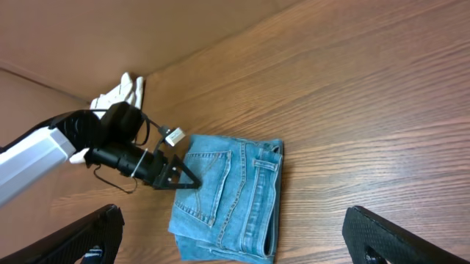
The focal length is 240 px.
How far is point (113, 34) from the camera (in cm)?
66.1
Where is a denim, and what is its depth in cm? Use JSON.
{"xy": [224, 222], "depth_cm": 41.5}
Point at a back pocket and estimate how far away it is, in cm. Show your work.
Pixel: (196, 201)
Edges: (193, 217), (209, 152)
Apparent span = √((209 - 193)² + (217 - 152)²) = 67 px
Real span ≈ 12.9 cm
Depth = focal length · real span / apparent span = 240 · 12.9 / 67 = 46.2 cm
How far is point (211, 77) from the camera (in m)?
0.65
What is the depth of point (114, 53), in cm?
73.0
